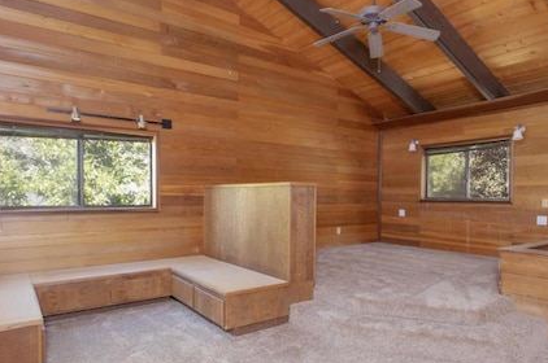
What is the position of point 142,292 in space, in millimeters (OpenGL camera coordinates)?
(-1396, -1215, -4493)

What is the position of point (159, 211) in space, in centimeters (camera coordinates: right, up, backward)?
(-140, -40, -522)

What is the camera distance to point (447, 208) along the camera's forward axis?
19.6 feet

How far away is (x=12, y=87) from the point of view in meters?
4.54

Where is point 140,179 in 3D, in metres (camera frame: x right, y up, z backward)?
(-1.61, 0.01, -5.25)

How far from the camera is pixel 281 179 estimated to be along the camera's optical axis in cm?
615

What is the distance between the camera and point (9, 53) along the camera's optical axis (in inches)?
179

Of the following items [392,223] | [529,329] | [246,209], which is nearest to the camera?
[529,329]

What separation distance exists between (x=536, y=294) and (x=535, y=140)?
8.94 feet

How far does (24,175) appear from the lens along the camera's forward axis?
4.66 m

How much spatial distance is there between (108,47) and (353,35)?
309cm

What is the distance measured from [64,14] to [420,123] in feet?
16.5

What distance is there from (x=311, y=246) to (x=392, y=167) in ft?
12.3

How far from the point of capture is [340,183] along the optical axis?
6788mm

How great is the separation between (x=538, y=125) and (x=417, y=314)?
11.3 feet

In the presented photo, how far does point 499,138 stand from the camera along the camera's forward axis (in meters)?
5.35

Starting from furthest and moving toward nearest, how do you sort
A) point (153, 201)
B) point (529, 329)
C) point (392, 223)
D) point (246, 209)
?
point (392, 223) > point (153, 201) > point (246, 209) > point (529, 329)

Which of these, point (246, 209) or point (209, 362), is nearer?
point (209, 362)

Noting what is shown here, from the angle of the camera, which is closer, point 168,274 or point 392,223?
point 168,274

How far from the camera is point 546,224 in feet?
15.6

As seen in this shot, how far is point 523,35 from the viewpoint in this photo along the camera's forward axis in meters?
4.39

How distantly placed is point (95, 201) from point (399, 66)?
4453 millimetres
